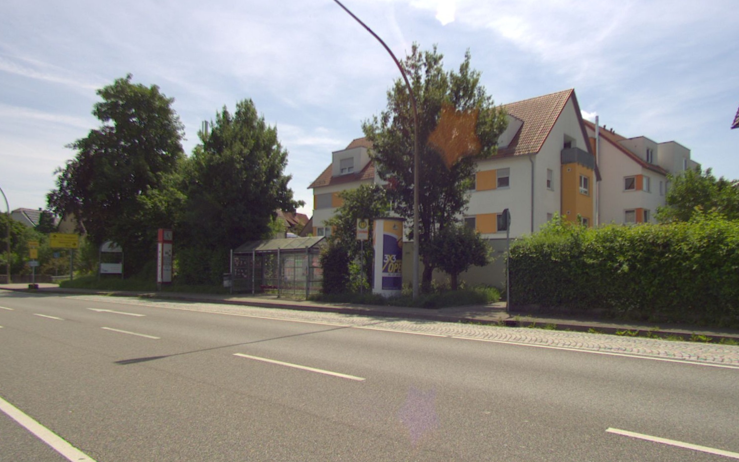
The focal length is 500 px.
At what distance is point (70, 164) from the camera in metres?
35.9

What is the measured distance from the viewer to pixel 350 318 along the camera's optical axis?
15.5 meters

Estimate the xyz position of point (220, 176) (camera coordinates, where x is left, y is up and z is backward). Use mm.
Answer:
(7545, 2673, -25558)

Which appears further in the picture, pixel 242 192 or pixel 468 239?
pixel 242 192

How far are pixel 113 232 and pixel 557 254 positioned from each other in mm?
28878

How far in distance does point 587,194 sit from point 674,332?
85.8 feet

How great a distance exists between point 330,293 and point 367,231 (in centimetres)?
313

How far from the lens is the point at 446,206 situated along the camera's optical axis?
19.1m

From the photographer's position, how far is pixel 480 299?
1740cm

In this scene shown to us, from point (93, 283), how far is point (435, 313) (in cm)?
2764

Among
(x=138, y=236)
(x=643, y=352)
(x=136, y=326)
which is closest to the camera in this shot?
(x=643, y=352)

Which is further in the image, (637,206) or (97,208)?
(637,206)

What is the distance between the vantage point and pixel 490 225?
1277 inches

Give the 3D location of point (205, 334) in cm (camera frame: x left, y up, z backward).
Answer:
(366, -226, -1109)

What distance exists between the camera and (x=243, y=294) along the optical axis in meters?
26.4

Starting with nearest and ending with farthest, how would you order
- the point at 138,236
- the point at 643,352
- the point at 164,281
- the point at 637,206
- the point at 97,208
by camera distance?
the point at 643,352
the point at 164,281
the point at 138,236
the point at 97,208
the point at 637,206

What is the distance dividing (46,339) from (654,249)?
14000 millimetres

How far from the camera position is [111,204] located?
3530cm

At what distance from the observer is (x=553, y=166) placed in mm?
32684

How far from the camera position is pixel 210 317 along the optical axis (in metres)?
15.3

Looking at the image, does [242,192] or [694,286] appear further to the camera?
[242,192]

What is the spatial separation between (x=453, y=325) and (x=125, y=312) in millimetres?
11760

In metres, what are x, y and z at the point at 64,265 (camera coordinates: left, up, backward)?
(30.12, -3.35, -49.60)
